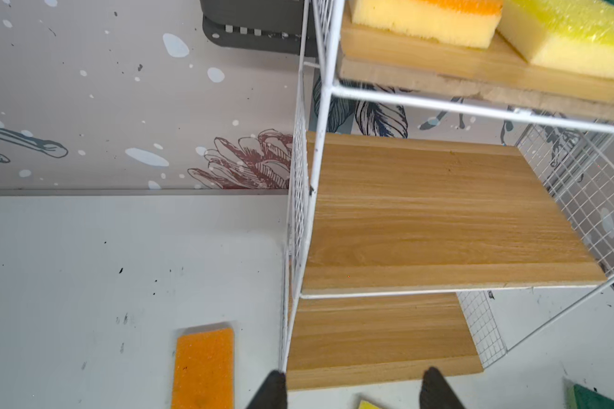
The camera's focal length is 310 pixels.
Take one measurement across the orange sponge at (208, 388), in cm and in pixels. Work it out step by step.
Actual span: about 6.9 cm
Opposite edges: (172, 388), (232, 388)
Span in the image = 232 - 172 = 60 px
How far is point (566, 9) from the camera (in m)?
0.165
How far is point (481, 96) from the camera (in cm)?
14.0
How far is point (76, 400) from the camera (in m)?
0.365
